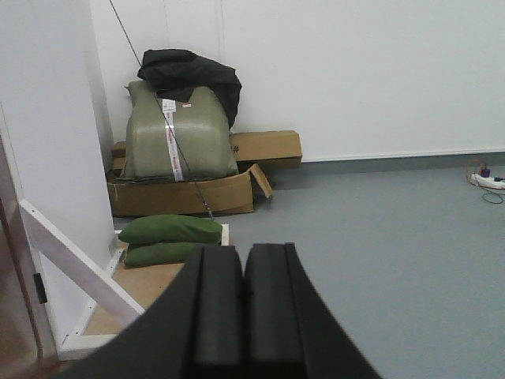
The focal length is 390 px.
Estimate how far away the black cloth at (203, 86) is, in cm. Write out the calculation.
Real size ≈ 60.6 cm
Edges: (142, 60), (239, 101)
Size in pixels = sqrt((239 - 142)^2 + (101 - 60)^2) = 105 px
Distance from the camera = focal length * real size / size in pixels = 390 * 60.6 / 105 = 225.1 cm
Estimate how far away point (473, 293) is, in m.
1.494
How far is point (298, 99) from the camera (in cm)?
257.8
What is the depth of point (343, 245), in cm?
186.4
